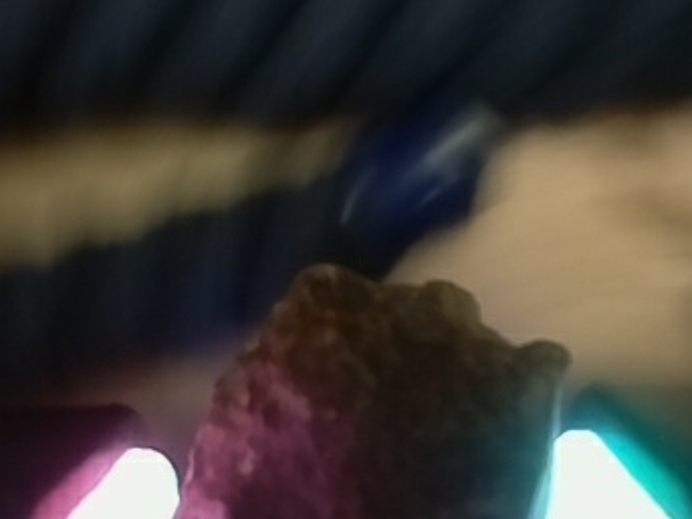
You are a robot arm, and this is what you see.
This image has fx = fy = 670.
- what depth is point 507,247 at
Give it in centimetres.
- around 9.7 cm
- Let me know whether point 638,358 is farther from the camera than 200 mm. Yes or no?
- no
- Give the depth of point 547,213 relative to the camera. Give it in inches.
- around 3.8 in
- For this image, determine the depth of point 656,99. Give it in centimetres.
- around 9.6 cm
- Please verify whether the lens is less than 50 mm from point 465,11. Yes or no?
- no
